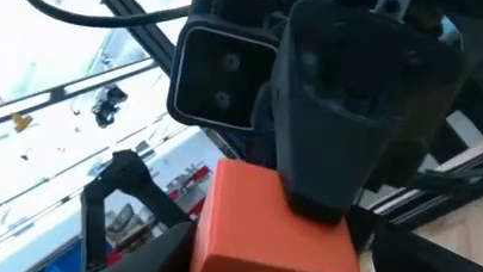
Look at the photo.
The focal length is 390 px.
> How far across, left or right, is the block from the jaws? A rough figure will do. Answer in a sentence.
Measured sideways from the fingers, the position of the block is 8 mm to the left.
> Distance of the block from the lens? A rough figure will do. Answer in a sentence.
Looking through the camera, the block is about 72 mm away.
